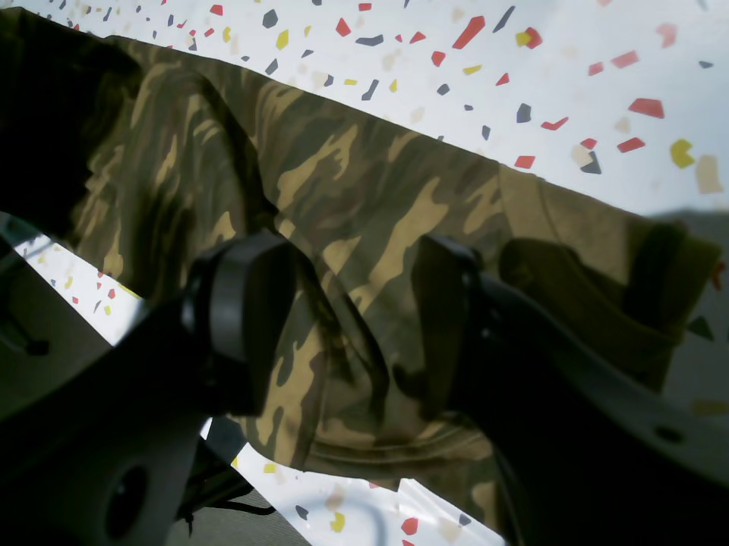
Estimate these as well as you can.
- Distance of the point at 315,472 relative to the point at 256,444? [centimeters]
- roughly 4.3 cm
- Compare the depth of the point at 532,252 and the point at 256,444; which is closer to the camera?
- the point at 532,252
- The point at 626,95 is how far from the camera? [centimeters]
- roughly 21.5 cm
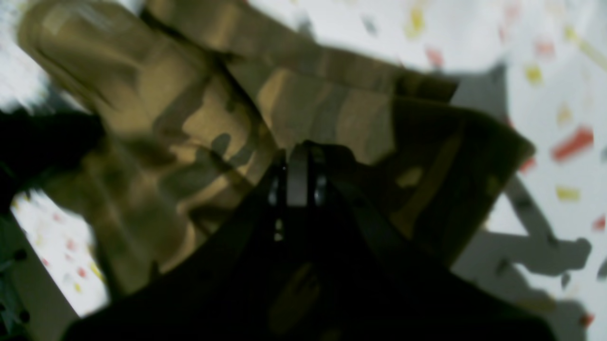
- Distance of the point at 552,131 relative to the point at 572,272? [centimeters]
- roughly 7.0 cm
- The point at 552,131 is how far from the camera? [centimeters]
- roughly 12.8 cm
